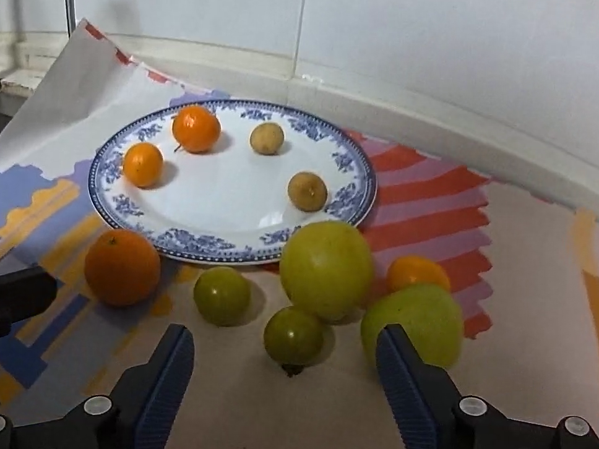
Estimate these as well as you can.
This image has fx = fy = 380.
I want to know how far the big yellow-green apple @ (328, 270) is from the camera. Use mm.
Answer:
~175 mm
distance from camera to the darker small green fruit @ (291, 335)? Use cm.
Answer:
~16.5 cm
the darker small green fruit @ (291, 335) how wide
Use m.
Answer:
~0.029 m
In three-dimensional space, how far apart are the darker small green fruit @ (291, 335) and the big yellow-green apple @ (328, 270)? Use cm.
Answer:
~3.4 cm
